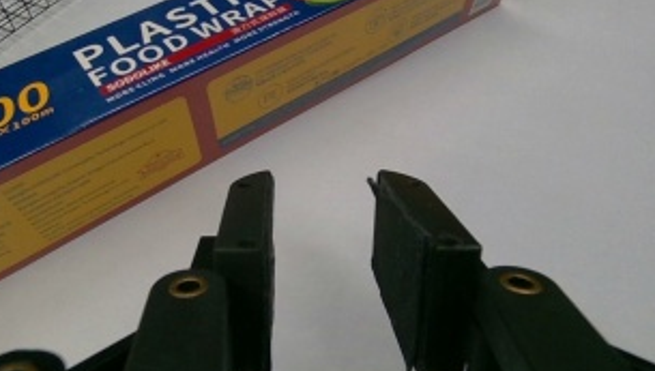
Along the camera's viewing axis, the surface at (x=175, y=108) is 17.5 cm out.
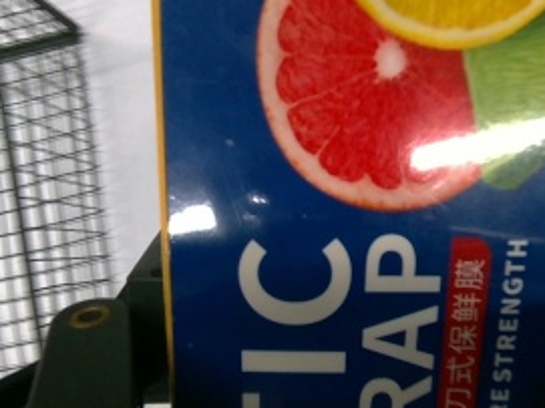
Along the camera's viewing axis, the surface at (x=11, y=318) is 26.9 cm out.
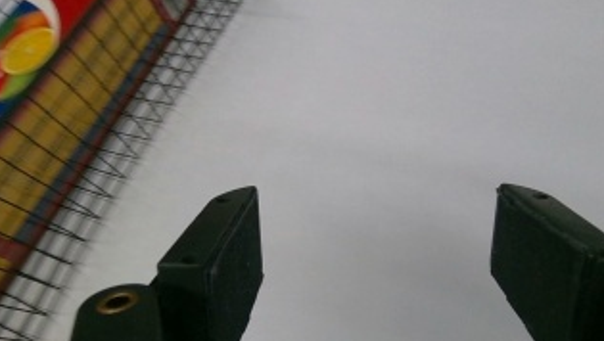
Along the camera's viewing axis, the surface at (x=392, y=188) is 21.2 cm out.
